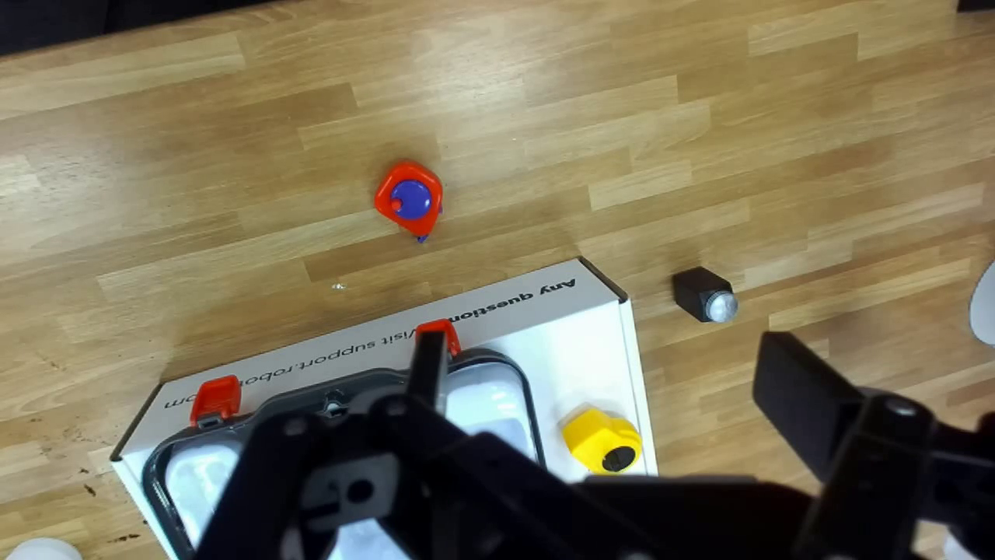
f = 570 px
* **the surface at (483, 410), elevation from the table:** 167 mm
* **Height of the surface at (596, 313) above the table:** 117 mm
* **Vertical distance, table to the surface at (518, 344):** 115 mm
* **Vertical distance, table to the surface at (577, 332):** 116 mm
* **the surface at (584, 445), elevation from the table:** 133 mm
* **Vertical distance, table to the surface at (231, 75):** 0 mm
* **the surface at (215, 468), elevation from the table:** 144 mm
